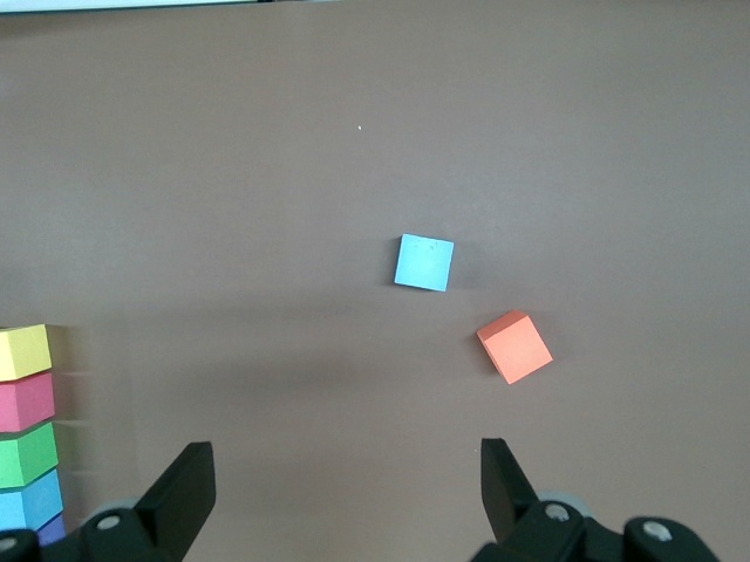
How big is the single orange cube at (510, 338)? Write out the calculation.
True span ≈ 7.5 cm
Edge pixels: (499, 318), (530, 372)
Span in pixels = √((530 - 499)² + (372 - 318)²) = 62 px
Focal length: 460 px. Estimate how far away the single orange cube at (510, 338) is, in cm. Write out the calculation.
Distance = focal length × true span / span in pixels = 460 × 7.5 / 62 = 55.6 cm
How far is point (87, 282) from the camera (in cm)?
60.1
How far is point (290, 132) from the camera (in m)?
0.582
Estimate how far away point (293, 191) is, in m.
0.587
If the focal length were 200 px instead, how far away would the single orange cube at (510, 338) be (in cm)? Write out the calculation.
Distance = focal length × true span / span in pixels = 200 × 7.5 / 62 = 24.2 cm
